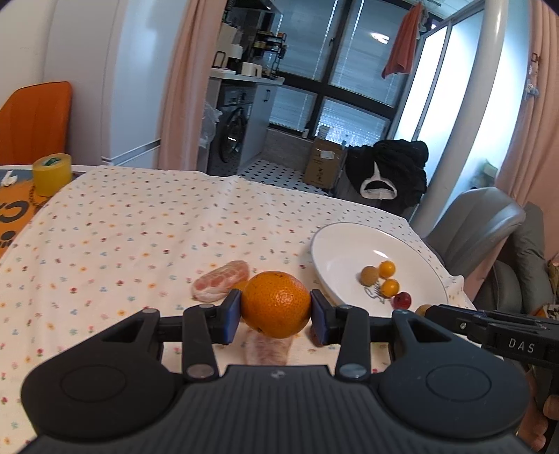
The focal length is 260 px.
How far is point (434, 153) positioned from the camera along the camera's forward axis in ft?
4.111

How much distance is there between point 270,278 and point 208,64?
3.999 ft

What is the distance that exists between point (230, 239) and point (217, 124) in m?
1.374

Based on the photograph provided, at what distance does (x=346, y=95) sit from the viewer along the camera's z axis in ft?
7.733

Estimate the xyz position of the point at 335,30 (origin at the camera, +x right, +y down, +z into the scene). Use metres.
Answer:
(0.602, -2.112, 2.041)

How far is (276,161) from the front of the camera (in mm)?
2784

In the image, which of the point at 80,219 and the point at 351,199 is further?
the point at 351,199

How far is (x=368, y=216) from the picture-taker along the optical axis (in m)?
0.521

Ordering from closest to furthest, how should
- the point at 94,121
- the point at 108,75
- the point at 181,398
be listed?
the point at 181,398, the point at 108,75, the point at 94,121

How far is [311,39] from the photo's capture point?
216.7 centimetres

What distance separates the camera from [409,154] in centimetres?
112.2

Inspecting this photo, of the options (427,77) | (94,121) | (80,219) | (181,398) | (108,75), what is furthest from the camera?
(427,77)

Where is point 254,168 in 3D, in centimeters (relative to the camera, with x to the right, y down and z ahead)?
(-22.9, -64.9, 252.3)

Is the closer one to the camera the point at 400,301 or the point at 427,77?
the point at 400,301

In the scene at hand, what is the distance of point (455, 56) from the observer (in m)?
1.095

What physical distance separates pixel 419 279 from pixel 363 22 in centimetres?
281.2

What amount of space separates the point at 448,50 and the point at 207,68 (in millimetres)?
1686

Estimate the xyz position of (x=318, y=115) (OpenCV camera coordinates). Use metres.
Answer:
(0.440, -1.249, 2.540)

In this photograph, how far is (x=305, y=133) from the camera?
8.553ft

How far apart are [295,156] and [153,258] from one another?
2.591 meters

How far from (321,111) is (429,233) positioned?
1.909 meters

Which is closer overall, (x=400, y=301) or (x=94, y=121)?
(x=400, y=301)

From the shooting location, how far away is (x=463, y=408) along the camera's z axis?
0.120ft
